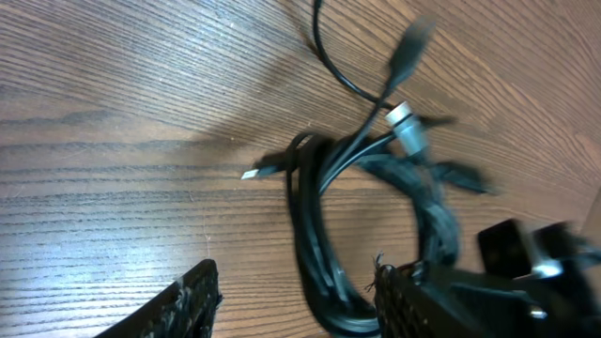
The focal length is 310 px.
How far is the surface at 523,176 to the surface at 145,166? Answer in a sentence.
The real-world distance between the surface at 523,176 and the surface at 145,166 is approximately 54.9 cm.

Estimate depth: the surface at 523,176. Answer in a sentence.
The depth of the surface at 523,176 is 49.3 cm.

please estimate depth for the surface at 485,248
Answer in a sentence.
In this image, the depth of the surface at 485,248 is roughly 23.6 cm.

